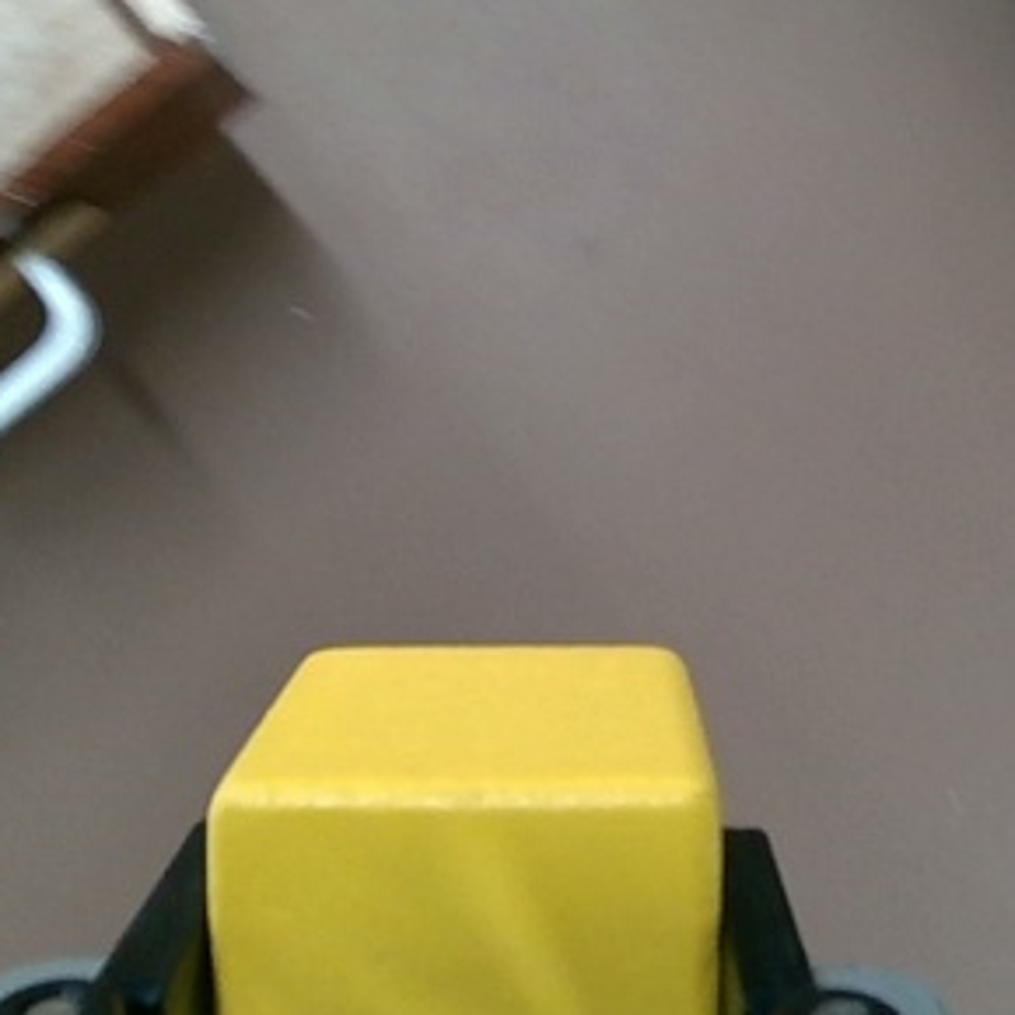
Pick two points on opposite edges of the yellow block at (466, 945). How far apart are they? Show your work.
True span ≈ 4.9 cm
Edge pixels: (215, 945), (715, 945)
Apparent span = 715 − 215 = 500 px
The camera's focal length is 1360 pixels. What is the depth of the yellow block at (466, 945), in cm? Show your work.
Depth = focal length × true span / apparent span = 1360 × 4.9 / 500 = 13.3 cm
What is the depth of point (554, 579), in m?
0.557
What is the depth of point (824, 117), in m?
0.560
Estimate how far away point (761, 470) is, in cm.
55.9
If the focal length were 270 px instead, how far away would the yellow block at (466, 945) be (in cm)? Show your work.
Depth = focal length × true span / apparent span = 270 × 4.9 / 500 = 2.6 cm
